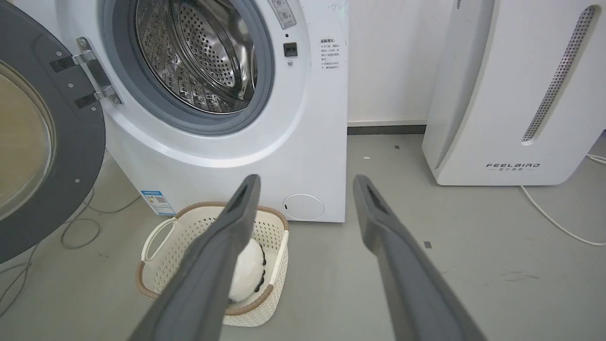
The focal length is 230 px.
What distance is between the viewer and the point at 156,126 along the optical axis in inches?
21.36

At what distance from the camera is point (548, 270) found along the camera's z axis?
1.680 feet

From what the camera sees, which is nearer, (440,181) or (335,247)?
(335,247)

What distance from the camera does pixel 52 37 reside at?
38.9 centimetres

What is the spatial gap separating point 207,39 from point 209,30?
0.027m

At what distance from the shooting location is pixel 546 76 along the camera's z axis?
1.564 ft

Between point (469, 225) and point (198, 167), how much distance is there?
0.747m

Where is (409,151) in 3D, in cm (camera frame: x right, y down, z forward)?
(42.7, -6.3, 91.8)

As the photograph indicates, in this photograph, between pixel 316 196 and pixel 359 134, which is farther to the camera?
pixel 359 134

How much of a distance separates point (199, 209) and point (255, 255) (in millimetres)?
198

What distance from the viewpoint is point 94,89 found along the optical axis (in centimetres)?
46.5

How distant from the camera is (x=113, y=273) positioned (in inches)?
25.05

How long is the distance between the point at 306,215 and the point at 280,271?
0.686 feet

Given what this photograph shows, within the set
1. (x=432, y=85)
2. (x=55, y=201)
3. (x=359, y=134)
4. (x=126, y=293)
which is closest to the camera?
(x=55, y=201)

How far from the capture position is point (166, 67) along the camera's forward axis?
0.710m

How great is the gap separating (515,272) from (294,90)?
0.653 metres

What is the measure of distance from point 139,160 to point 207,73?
1.259 ft

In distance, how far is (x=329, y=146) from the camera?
0.493 meters

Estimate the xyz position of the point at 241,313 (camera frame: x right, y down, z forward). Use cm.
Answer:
(-10.2, 24.8, 38.8)

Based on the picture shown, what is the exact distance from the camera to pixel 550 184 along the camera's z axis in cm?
67.4

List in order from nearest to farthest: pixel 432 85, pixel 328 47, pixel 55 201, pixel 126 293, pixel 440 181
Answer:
pixel 328 47 < pixel 55 201 < pixel 126 293 < pixel 440 181 < pixel 432 85

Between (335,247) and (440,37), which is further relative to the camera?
(440,37)

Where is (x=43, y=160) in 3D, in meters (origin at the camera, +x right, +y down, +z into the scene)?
(-0.477, -0.012, 0.409)
